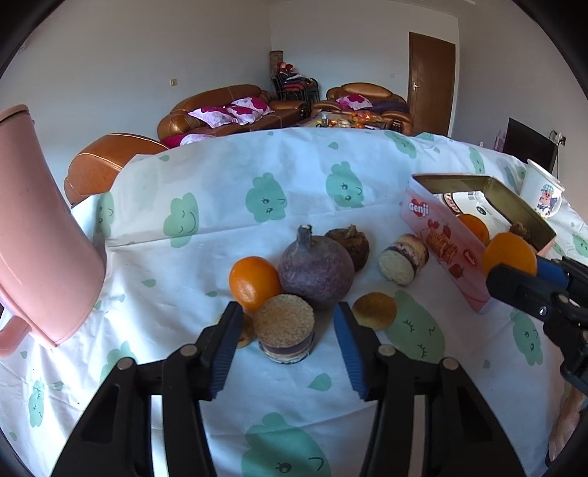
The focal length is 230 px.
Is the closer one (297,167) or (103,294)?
(103,294)

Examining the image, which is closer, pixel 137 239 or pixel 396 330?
pixel 396 330

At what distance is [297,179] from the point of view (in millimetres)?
251

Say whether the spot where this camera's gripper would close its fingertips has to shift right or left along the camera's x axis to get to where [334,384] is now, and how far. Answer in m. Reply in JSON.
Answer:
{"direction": "right", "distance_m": 0.028}

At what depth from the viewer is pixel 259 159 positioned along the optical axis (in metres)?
0.249

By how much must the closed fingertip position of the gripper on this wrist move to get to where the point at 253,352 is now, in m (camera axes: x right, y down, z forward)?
(-0.022, 0.030, 0.001)

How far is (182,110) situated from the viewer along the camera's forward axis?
6.330 ft

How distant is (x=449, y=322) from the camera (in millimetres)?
133

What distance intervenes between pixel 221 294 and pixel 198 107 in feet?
8.705

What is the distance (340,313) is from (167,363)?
0.084 meters

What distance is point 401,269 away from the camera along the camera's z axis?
0.506 ft

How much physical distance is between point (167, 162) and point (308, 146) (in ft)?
0.571

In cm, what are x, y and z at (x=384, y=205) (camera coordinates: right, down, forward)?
(11.4, -5.3, 24.2)

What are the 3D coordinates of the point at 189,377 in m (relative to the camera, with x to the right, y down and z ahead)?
(-0.033, 0.042, 0.061)

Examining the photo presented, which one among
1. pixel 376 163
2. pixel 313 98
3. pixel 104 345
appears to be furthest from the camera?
pixel 313 98

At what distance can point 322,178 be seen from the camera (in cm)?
25.1

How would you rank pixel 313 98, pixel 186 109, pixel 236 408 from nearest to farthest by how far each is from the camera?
1. pixel 236 408
2. pixel 186 109
3. pixel 313 98

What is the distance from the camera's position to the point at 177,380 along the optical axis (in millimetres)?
57

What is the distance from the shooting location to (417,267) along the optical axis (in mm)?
148

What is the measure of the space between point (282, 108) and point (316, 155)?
10.889 ft

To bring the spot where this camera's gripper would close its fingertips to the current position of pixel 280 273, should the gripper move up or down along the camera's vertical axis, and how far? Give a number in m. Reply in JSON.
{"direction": "up", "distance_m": 0.020}

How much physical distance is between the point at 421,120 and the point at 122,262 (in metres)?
4.706

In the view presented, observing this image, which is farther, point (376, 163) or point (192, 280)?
point (376, 163)

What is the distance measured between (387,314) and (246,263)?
9.8 cm

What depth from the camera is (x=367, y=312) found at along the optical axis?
0.425 ft

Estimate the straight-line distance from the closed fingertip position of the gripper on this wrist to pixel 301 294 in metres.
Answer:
0.012

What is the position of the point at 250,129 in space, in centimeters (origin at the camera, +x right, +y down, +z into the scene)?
(-38.0, -123.2, 201.6)
